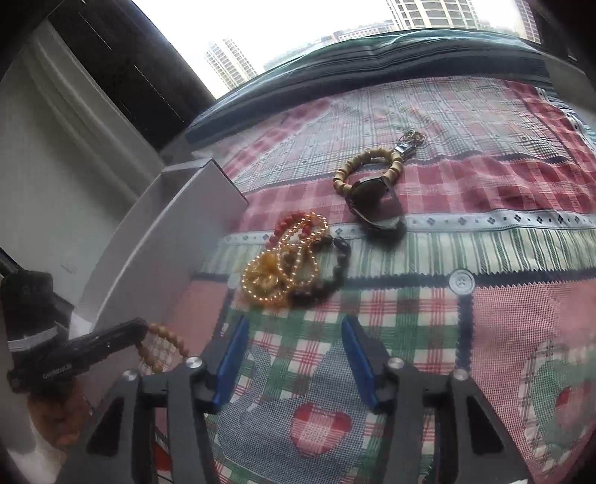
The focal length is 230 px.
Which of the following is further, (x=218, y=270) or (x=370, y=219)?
(x=218, y=270)

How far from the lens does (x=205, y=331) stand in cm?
25.5

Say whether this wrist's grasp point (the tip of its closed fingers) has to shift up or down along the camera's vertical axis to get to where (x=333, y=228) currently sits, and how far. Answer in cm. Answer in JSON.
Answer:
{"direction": "up", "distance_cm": 6.8}

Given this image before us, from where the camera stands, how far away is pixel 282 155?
40.8 cm

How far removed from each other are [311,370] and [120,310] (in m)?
0.274

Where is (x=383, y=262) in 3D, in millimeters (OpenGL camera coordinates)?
(80, -5, -194)

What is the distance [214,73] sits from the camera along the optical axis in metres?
0.617

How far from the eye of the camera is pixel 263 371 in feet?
0.629

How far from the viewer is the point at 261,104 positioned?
553 mm

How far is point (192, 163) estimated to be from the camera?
34.0 centimetres

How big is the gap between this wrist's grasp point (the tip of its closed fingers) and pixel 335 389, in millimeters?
77

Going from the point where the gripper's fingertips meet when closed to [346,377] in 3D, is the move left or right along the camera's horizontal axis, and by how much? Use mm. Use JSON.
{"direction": "right", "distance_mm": 40}

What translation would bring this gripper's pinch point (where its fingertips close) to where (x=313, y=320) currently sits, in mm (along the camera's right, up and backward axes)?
(17, -20, -71)

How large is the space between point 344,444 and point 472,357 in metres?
0.112

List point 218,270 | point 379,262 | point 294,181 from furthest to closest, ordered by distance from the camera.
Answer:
point 294,181, point 218,270, point 379,262

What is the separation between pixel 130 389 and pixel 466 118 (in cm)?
46.9

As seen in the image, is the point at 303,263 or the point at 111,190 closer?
the point at 303,263

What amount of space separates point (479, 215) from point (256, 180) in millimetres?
355

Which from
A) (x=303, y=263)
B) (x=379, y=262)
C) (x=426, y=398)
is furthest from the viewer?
(x=303, y=263)

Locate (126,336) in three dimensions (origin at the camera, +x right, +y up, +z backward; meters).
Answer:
(-0.149, -0.070, -0.154)

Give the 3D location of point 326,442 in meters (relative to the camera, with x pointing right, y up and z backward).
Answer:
(0.025, -0.140, -0.129)

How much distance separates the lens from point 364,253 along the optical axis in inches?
8.26

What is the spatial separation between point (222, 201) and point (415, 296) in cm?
29.0

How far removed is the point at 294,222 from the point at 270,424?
8.95 inches

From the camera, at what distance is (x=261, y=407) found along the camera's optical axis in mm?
169

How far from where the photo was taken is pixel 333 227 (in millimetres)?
251

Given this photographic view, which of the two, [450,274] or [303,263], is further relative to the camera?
[303,263]
